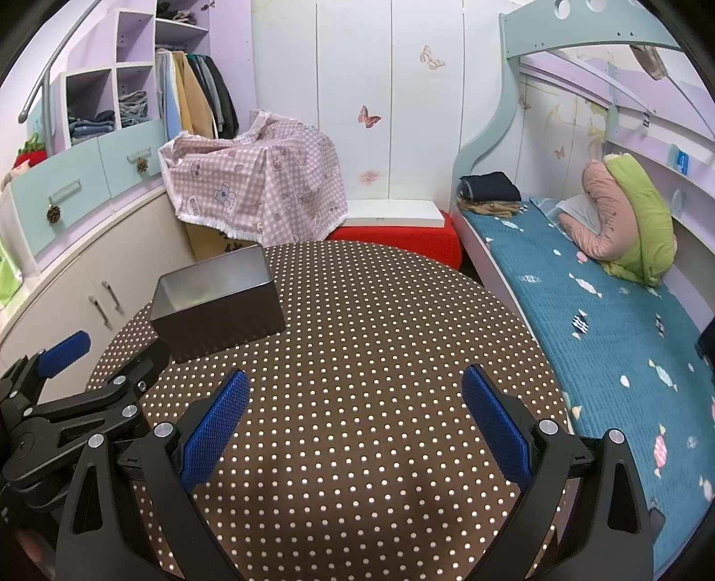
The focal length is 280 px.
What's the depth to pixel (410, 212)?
Maybe 1.388 metres.
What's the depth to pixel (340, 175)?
Maybe 1.361 metres.
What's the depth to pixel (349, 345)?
Maybe 0.285 metres.
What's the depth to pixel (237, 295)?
Maybe 0.254 metres.
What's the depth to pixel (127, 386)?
Maybe 0.090 metres.
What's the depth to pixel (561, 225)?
Maybe 1.174 metres.
